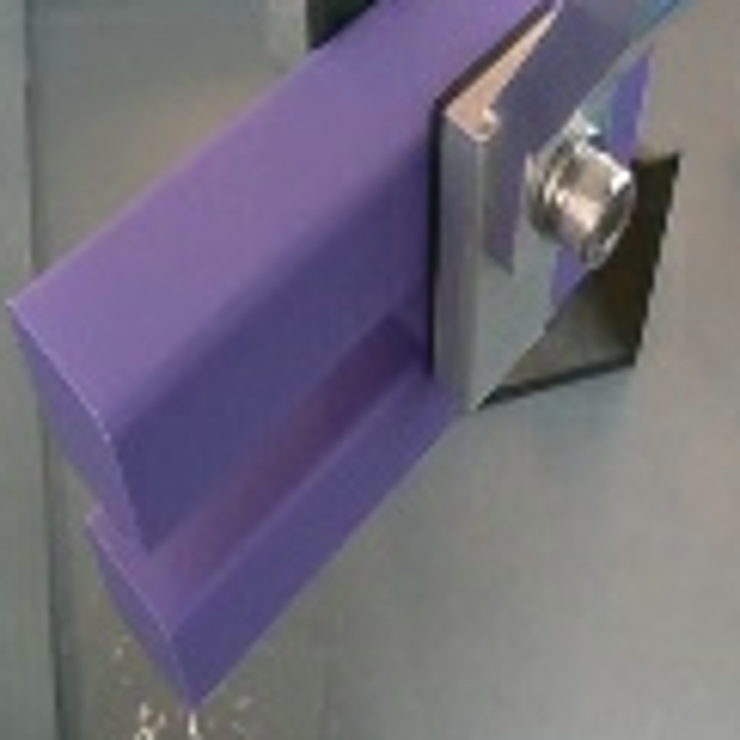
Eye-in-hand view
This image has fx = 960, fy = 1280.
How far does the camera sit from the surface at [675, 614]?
31.2 cm.
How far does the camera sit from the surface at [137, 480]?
10.7 cm.
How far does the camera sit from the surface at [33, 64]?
48.6 cm.
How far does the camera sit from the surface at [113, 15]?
50.8 cm.
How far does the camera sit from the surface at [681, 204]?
42.4 cm.
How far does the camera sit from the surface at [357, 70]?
12.9 cm.
